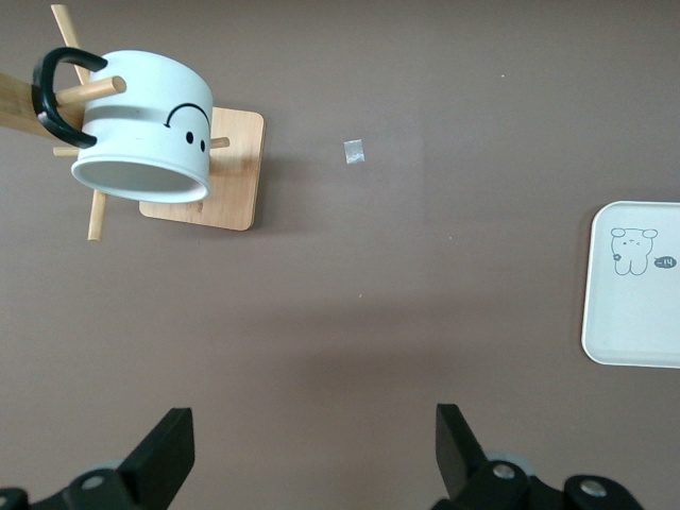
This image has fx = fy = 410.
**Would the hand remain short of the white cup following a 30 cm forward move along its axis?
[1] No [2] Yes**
[1]

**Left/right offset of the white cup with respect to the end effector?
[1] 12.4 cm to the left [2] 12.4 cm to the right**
[1]

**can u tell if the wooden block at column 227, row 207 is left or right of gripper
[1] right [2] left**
[2]

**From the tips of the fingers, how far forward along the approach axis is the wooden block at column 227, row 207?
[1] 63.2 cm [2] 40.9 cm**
[2]

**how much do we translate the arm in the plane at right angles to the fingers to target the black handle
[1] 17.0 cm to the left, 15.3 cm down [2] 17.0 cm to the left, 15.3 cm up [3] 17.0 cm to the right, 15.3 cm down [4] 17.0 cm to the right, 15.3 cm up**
[2]

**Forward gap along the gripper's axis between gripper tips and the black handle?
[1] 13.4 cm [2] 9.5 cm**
[2]

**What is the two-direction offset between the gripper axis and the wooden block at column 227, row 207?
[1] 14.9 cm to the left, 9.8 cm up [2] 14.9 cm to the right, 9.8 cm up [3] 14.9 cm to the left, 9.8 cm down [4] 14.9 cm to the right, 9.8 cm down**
[1]

